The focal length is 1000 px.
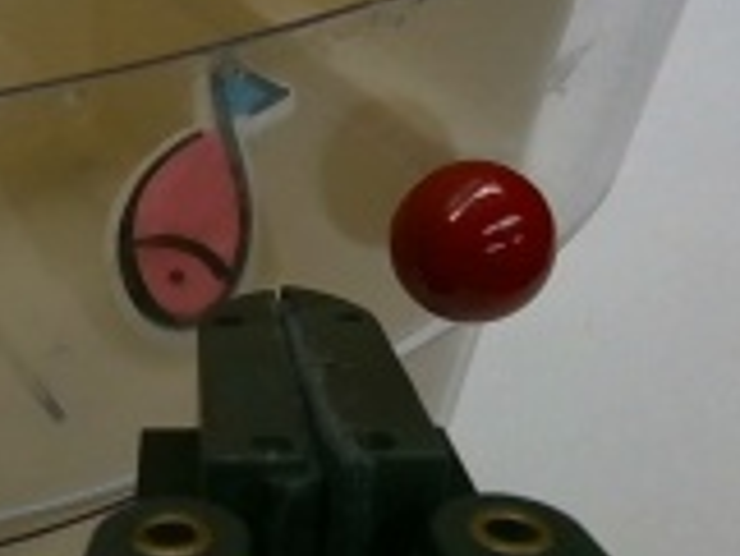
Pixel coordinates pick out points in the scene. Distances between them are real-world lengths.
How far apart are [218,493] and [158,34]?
0.618 feet

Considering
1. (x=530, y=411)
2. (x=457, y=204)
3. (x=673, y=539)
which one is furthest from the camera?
(x=530, y=411)

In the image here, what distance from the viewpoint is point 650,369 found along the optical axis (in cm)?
29.5

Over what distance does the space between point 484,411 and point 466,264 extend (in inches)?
7.06

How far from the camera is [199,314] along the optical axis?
0.108 meters

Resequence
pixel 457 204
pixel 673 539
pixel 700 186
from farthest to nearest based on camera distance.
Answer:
pixel 700 186 > pixel 673 539 > pixel 457 204

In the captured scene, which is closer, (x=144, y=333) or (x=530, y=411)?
(x=144, y=333)

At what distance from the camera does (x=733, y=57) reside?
1.425 feet

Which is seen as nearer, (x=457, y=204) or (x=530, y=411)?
(x=457, y=204)

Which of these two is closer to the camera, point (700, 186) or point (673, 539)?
point (673, 539)

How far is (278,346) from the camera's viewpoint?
9.9 centimetres

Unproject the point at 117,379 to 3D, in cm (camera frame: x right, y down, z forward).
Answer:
(-2.8, 1.1, 10.9)

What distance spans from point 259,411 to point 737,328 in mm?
254

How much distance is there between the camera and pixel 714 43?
44.1cm

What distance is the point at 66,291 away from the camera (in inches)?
3.55

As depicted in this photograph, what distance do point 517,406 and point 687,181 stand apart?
0.131 m

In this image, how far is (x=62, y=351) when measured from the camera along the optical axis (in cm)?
9.6

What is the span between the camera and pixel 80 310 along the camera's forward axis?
3.66 inches

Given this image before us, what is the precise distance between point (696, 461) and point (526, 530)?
0.211m

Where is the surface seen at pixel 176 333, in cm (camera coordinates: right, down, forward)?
(-2.2, 0.6, 11.0)

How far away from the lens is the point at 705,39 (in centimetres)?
44.3

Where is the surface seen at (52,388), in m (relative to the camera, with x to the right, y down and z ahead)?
(-0.033, 0.011, 0.099)
